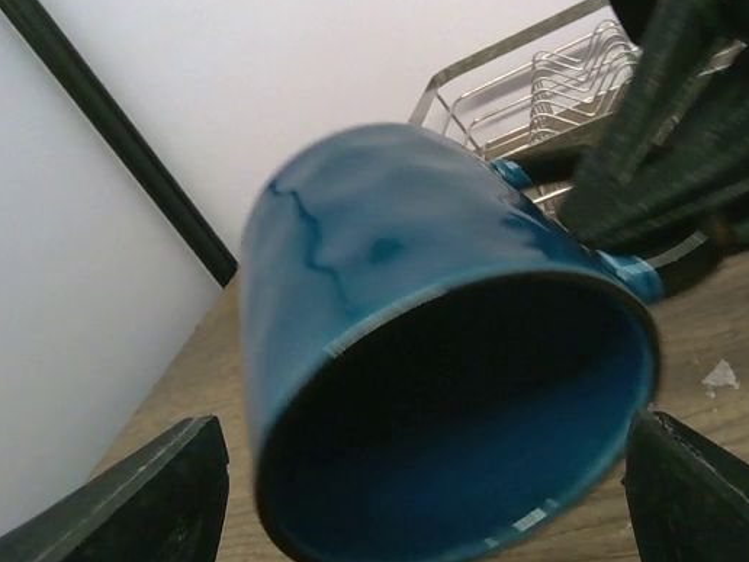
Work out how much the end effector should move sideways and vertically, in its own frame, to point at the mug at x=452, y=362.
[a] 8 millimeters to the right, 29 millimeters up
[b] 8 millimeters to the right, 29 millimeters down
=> [b]
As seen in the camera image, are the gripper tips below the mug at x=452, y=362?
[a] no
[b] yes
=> [b]
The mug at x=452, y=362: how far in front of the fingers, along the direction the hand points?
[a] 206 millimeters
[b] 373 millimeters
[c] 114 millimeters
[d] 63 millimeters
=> [d]
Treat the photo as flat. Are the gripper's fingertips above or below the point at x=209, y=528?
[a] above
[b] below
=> [a]
